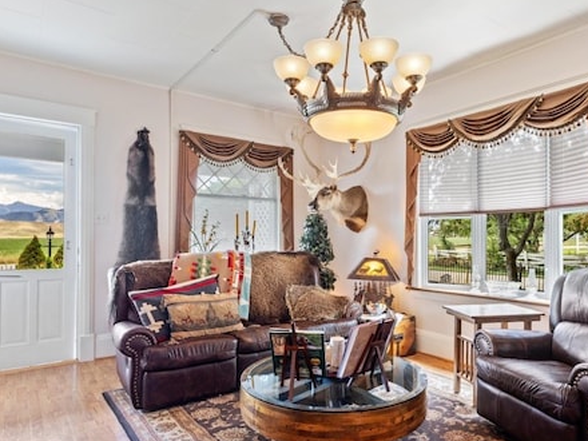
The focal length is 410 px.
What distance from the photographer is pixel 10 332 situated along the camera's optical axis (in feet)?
14.1

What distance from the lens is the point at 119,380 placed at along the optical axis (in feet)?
12.4

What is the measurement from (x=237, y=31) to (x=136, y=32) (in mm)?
843

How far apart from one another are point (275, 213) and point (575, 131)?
374cm

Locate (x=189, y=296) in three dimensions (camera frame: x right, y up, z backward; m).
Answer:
(-0.85, -0.63, -3.54)

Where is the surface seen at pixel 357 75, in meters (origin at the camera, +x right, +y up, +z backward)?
(0.70, 1.56, -4.50)

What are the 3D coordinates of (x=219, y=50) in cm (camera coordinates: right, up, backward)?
(-67, 158, -406)

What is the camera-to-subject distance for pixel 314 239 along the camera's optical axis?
535 cm

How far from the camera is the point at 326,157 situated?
20.2 ft

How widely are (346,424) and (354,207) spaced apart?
366cm

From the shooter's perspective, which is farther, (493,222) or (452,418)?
(493,222)

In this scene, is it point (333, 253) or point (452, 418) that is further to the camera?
point (333, 253)

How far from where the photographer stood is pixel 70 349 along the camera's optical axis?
4.56 meters

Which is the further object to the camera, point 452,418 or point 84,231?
point 84,231

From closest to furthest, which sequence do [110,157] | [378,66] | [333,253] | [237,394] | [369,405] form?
[369,405] < [378,66] < [237,394] < [110,157] < [333,253]

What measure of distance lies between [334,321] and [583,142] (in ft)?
8.75

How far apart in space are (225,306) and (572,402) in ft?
8.55

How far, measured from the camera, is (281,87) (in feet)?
16.2

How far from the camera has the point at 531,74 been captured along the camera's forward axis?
3615 mm

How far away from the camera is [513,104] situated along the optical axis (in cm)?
370

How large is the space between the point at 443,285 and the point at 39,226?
4.28 meters

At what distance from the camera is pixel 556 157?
11.5ft

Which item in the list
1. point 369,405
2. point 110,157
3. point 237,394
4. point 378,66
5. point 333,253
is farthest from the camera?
point 333,253
